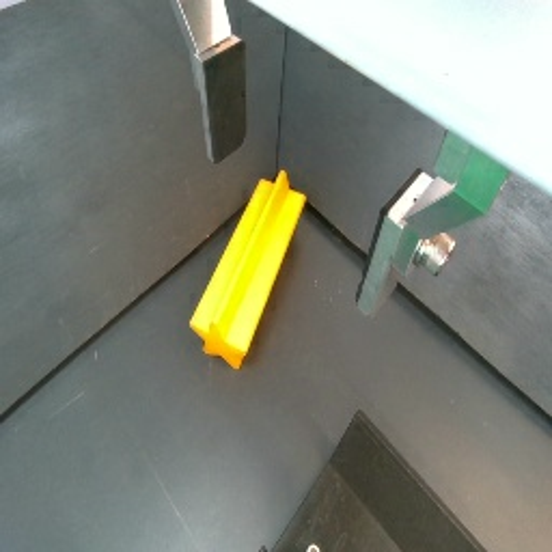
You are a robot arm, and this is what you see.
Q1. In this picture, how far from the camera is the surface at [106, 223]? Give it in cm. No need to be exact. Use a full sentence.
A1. Along the camera's viewing axis, the surface at [106, 223] is 31 cm out.

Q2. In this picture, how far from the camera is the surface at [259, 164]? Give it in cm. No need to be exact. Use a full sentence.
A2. Along the camera's viewing axis, the surface at [259, 164] is 40 cm out.

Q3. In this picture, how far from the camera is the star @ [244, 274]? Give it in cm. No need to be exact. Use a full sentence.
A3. Along the camera's viewing axis, the star @ [244, 274] is 30 cm out.

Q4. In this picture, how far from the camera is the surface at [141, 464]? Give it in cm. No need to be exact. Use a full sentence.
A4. Along the camera's viewing axis, the surface at [141, 464] is 27 cm out.

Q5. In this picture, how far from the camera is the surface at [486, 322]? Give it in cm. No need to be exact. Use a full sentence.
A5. Along the camera's viewing axis, the surface at [486, 322] is 30 cm out.

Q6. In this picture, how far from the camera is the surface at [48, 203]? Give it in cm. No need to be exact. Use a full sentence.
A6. Along the camera's viewing axis, the surface at [48, 203] is 29 cm out.

